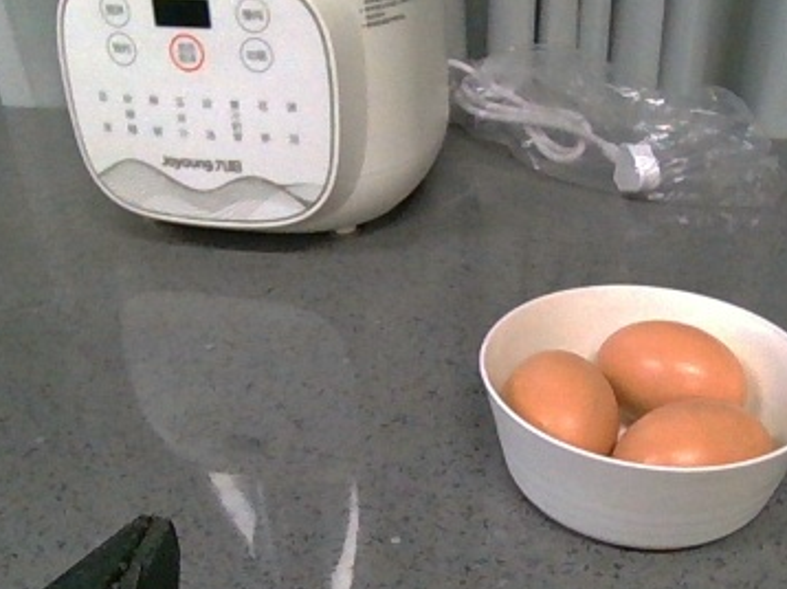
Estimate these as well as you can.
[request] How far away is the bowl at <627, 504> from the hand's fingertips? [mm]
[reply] 180 mm.
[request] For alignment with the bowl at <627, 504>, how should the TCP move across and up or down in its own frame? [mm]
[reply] Right by 48 mm, down by 109 mm.
